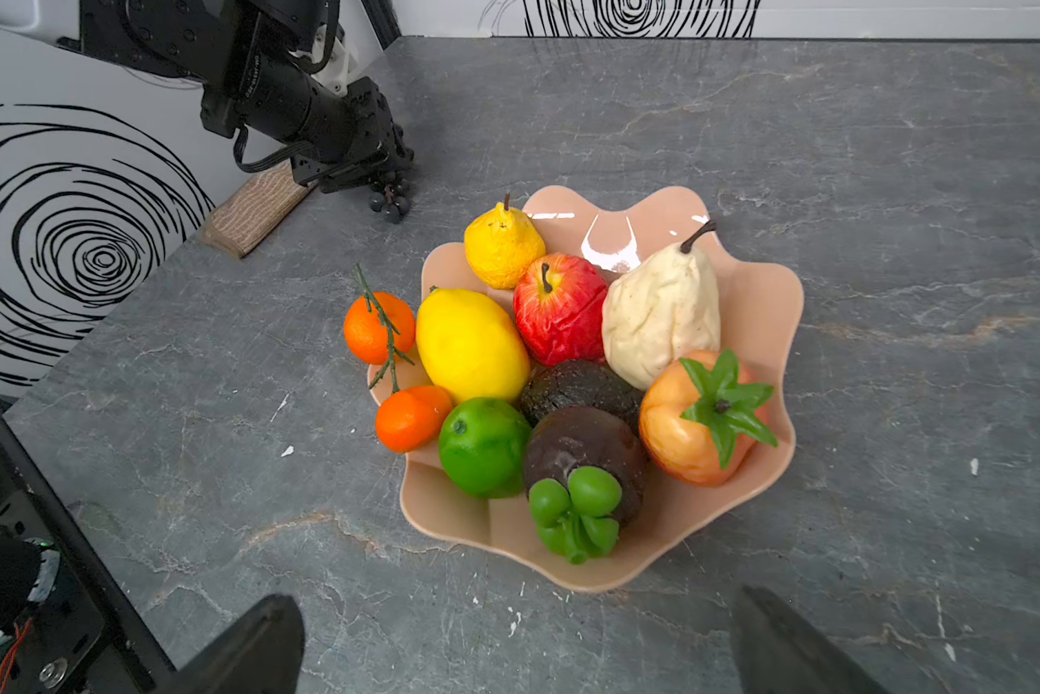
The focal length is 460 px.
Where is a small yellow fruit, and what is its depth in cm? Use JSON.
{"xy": [504, 243], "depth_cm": 30.2}
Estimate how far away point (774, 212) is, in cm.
36.5
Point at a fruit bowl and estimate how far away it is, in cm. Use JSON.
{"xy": [615, 238], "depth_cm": 33.9}
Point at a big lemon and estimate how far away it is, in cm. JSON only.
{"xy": [472, 350], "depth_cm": 27.1}
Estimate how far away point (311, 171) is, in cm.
44.4
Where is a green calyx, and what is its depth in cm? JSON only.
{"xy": [730, 401], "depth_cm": 19.6}
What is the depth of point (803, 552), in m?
0.24
